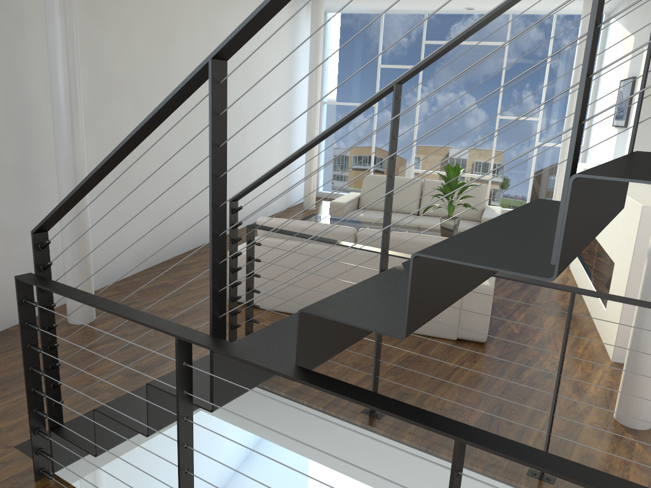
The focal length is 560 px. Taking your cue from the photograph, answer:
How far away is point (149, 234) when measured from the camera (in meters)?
4.19

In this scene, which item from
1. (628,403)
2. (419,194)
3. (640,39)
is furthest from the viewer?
(419,194)

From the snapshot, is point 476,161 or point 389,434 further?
point 476,161

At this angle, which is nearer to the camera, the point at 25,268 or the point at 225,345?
the point at 225,345

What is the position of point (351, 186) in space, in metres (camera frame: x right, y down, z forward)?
(0.36, -1.00, 7.79)

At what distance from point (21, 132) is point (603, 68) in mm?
2965

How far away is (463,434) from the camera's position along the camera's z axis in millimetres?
970

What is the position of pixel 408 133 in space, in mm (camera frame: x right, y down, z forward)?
(1088, -1641, 7394)

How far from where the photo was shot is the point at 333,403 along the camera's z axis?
2446 mm

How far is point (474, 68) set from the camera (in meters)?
6.98

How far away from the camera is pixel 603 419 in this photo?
243cm

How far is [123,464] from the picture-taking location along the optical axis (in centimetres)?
415

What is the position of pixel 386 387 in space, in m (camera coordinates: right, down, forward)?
(0.28, 0.60, 2.61)

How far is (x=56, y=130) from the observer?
2867 millimetres

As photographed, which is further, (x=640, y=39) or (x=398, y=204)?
(x=398, y=204)

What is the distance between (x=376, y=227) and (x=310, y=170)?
7.60 ft

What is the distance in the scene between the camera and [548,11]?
6.39 metres

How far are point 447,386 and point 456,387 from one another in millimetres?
38

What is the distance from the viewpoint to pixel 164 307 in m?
3.45

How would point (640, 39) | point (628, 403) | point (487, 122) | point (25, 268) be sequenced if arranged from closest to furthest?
point (628, 403) < point (25, 268) < point (640, 39) < point (487, 122)

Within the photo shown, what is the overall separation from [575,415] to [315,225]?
170 cm

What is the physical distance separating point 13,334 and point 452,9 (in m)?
5.85

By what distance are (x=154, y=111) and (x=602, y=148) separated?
5.61 metres
